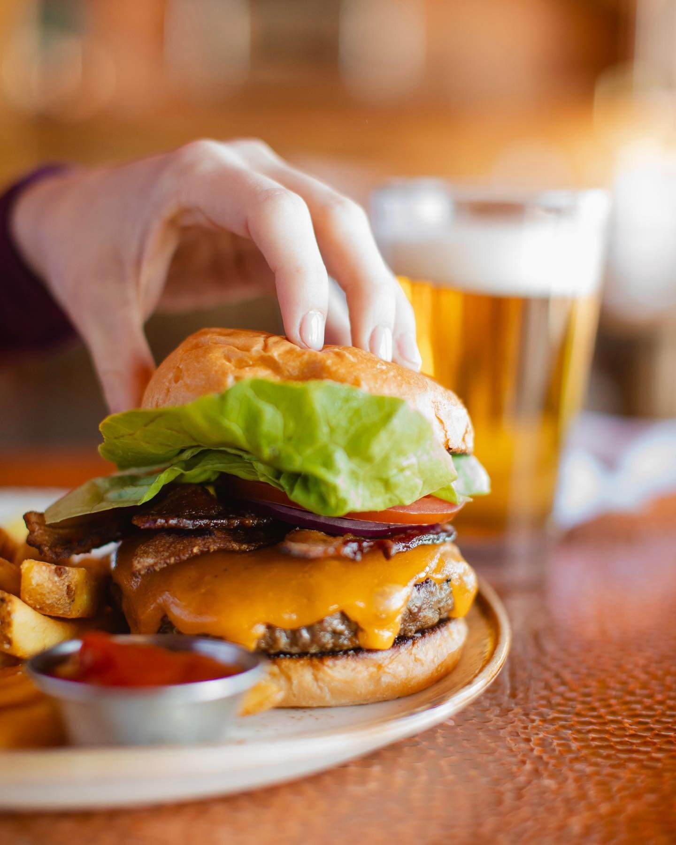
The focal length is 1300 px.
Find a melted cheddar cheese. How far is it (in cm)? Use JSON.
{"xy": [288, 591], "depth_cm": 39.6}
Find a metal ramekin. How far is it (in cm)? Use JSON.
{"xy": [149, 703], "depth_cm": 32.9}
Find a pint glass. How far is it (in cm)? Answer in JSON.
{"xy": [501, 325], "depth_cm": 56.8}
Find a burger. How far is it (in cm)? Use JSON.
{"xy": [289, 515], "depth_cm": 41.9}
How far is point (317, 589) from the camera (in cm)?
39.6
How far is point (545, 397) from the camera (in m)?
0.584
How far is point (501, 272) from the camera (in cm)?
56.6
